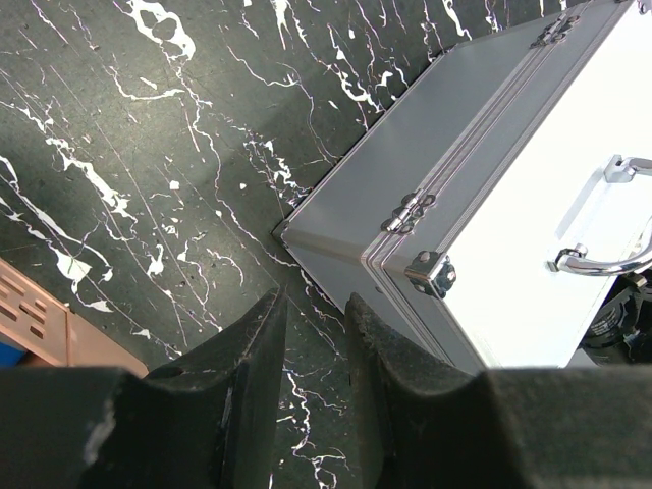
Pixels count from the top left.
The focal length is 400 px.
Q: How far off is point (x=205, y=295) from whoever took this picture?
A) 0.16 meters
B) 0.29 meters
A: B)
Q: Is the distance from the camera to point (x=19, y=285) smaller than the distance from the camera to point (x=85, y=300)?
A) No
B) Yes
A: B)
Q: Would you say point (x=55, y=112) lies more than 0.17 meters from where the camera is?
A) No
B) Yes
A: B)
